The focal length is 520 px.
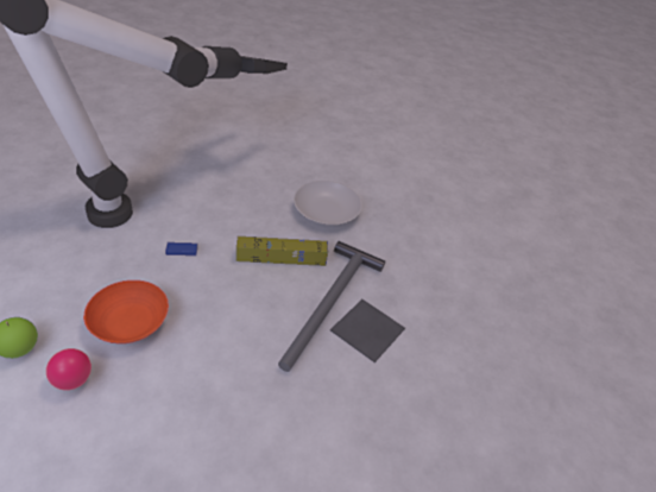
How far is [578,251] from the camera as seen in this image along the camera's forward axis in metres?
1.210

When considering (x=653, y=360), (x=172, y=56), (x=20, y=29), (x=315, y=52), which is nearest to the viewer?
(x=20, y=29)

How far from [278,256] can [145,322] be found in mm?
284

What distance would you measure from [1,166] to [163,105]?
0.454 meters

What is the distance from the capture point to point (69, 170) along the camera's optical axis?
120.8 cm

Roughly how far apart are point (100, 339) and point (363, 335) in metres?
0.451

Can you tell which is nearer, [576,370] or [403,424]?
[403,424]

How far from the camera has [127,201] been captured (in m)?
1.101

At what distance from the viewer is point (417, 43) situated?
2.025m

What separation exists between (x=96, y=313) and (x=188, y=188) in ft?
1.319

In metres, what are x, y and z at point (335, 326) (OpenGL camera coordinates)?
(0.015, -0.149, -0.964)

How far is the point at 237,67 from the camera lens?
105.4 centimetres

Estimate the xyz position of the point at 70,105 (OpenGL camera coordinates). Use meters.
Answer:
(-0.443, 0.243, -0.884)

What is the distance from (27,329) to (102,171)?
330 millimetres

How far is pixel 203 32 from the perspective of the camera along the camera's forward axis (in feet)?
6.109

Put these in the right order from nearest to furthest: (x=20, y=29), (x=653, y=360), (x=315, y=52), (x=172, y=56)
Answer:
(x=20, y=29) → (x=172, y=56) → (x=653, y=360) → (x=315, y=52)

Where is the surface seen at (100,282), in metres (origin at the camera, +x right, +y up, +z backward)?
(-0.431, -0.069, -0.980)

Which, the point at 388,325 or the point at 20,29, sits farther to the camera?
the point at 388,325

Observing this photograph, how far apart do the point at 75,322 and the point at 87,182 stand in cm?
28.3

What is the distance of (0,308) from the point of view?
2.994 feet

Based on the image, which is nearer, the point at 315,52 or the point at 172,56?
the point at 172,56

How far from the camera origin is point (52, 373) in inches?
30.66

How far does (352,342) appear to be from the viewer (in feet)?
3.089
